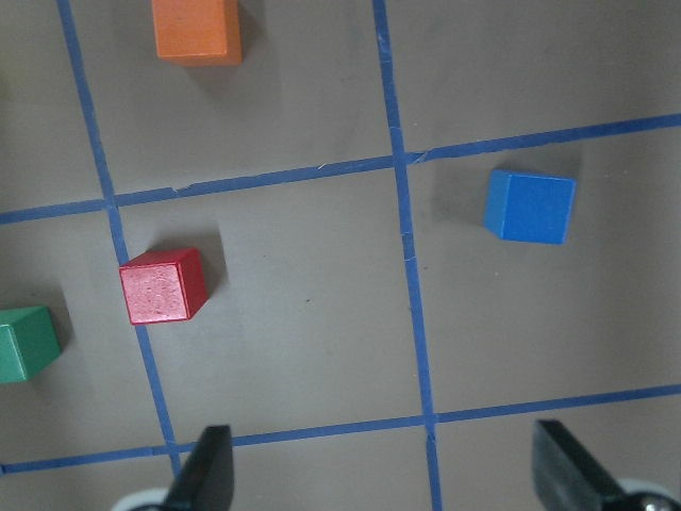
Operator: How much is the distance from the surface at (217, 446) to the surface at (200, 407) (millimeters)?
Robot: About 356 mm apart.
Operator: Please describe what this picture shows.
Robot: The picture shows several coloured blocks resting on a grey surface marked with a grid of blue lines, with dark gripper fingers visible at the lower edge.
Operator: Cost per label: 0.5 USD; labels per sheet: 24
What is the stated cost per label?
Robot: 0.5 USD
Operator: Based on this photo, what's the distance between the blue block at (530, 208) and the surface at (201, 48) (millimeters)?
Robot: That's roughly 261 mm.
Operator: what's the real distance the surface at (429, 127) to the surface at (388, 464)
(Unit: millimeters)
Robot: It comes to 313 mm.
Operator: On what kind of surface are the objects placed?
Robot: A grey surface with blue grid lines
